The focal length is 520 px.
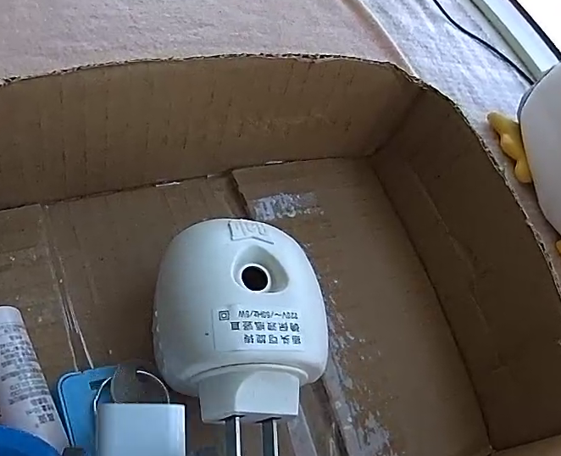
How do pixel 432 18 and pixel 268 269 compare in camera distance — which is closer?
pixel 268 269

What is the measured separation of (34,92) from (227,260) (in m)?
0.083

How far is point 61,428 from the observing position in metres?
0.136

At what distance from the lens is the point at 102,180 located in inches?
7.85

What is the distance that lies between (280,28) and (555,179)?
0.637ft

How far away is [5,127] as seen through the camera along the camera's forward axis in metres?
0.157

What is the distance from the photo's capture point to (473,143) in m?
0.215

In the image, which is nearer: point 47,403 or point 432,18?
point 47,403

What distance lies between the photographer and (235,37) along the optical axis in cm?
29.3

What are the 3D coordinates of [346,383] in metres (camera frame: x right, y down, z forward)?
(0.027, 0.059, 0.197)

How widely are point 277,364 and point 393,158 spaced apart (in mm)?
150

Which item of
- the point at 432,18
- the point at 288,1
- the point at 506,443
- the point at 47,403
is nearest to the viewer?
the point at 47,403

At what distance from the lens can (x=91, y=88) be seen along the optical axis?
6.44 inches

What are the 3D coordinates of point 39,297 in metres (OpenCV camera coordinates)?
(-0.085, 0.024, 0.170)

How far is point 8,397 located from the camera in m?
0.129

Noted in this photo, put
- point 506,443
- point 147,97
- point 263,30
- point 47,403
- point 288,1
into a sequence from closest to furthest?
point 47,403
point 147,97
point 506,443
point 263,30
point 288,1

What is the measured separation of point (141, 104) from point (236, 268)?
7.2 centimetres

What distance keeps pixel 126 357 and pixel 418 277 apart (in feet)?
0.454

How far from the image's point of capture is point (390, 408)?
0.200 m

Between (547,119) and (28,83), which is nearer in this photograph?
(28,83)

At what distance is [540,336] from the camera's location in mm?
192

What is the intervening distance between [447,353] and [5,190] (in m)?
0.197

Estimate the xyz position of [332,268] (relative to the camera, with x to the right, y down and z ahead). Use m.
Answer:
(0.022, 0.016, 0.221)
